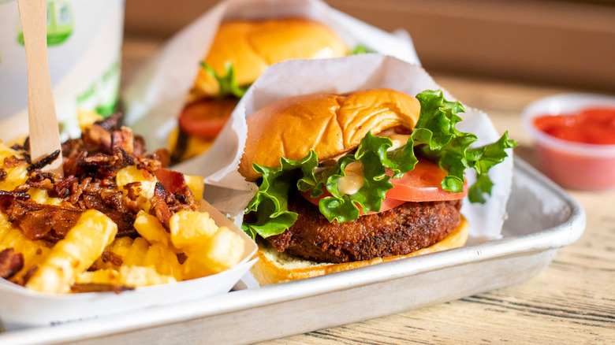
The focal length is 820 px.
Looking at the french fry located at (125, 276) and the bottom bun located at (307, 269), the one further back is the bottom bun.
Looking at the spot at (304, 37) and the burger located at (359, 179), the one further back is the spot at (304, 37).
Looking at the tomato slice located at (411, 188) and the white paper wrapper located at (338, 82), the one further back is the white paper wrapper.
Looking at the fried patty located at (366, 231) and the spot at (84, 60), the one further back is the spot at (84, 60).
Looking at the spot at (73, 202) and the spot at (273, 49), the one further back is the spot at (273, 49).
The distance of the spot at (84, 60) from the french fry located at (125, 276) is about 0.225 meters.
Going straight from the bottom bun located at (307, 269) to the burger located at (359, 179) covers 0.046 meters.
